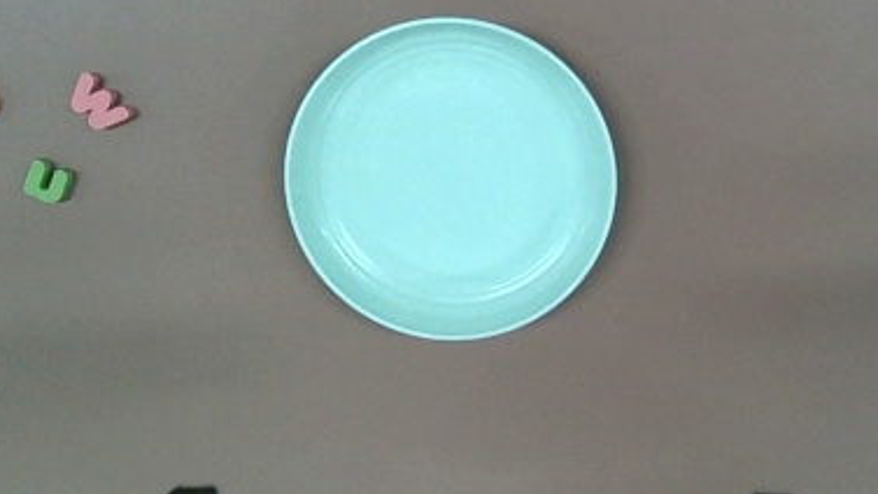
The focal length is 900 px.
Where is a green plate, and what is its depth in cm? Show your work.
Position in the image: (452, 178)
Edges: (285, 164), (617, 194)
Apparent span = √((617 - 285)² + (194 - 164)²) = 333 px
Real span ≈ 19.9 cm
Distance = focal length × real span / apparent span = 900 × 19.9 / 333 = 53.8 cm
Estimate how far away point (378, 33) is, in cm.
51.9
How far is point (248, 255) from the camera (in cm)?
57.5
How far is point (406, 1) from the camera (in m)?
0.54
